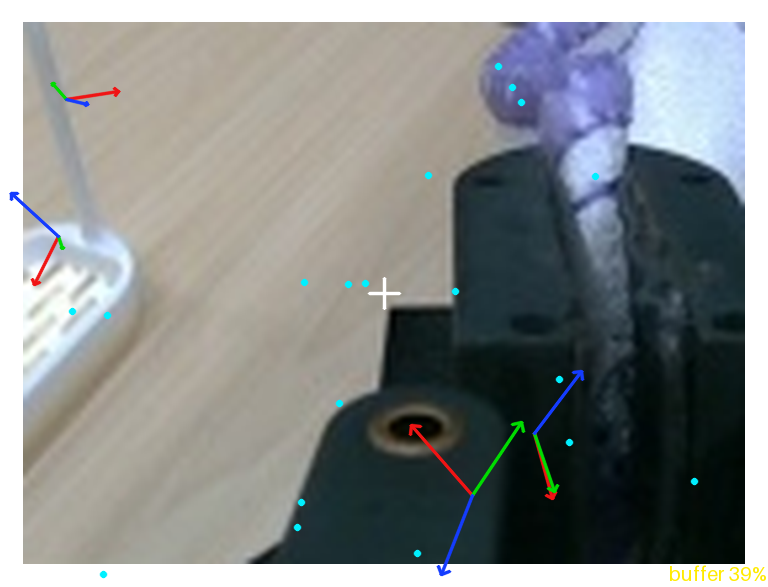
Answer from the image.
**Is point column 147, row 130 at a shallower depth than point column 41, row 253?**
No.

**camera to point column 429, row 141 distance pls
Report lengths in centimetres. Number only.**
59.2

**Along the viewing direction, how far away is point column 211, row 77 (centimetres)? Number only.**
63.6

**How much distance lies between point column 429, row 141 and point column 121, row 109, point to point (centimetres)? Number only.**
16.5

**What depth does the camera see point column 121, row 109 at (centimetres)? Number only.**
61.7

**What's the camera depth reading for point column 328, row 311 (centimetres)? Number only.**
51.1

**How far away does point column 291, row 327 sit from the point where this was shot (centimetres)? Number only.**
50.5

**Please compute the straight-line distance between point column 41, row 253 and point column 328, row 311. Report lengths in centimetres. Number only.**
12.7

